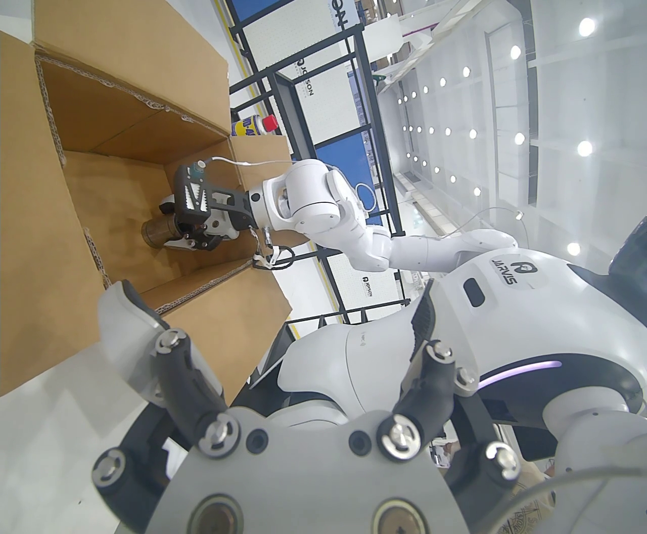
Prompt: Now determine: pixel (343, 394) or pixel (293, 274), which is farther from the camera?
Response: pixel (293, 274)

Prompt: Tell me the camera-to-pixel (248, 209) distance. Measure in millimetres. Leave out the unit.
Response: 355

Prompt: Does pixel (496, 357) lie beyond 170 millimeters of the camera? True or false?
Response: true

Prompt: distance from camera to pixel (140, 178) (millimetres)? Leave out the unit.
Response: 406

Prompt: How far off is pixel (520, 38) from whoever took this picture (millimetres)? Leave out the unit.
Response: 3264

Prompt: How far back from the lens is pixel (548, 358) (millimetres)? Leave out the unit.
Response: 280

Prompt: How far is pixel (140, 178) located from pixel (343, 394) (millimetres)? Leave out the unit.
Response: 550

